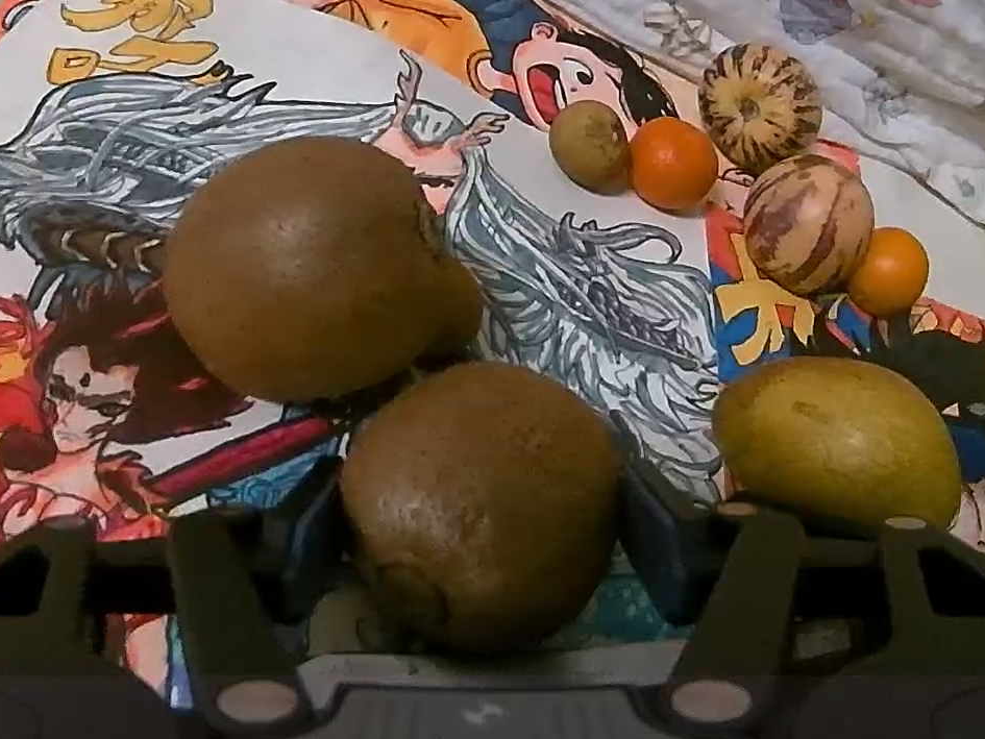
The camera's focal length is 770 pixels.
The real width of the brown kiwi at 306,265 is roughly 60 millimeters.
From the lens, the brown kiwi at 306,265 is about 150 millimeters away.
